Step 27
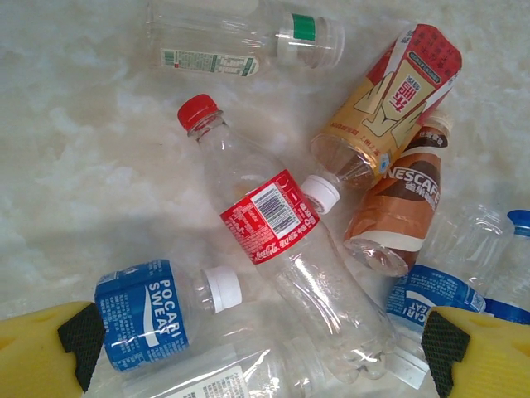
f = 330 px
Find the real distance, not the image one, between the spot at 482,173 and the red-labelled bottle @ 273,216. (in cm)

around 26.7 cm

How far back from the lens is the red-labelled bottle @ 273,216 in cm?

around 22.1 cm

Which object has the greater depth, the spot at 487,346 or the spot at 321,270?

the spot at 321,270

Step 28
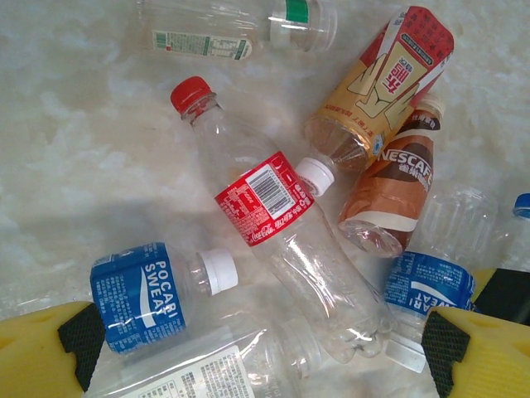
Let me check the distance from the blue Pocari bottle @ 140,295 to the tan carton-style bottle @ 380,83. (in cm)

around 23.0 cm

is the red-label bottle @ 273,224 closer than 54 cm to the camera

yes

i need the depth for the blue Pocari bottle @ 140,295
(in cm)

around 19.2 cm

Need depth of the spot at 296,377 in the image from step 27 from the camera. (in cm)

around 23.1 cm

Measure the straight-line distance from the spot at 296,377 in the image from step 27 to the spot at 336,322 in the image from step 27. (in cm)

around 4.8 cm

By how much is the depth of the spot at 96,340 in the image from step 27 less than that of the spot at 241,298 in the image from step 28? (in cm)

17.8 cm

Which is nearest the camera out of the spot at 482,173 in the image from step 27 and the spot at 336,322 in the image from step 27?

the spot at 336,322 in the image from step 27

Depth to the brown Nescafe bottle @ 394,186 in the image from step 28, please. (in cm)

around 25.3 cm

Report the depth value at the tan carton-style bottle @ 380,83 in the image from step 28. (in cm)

around 25.3 cm

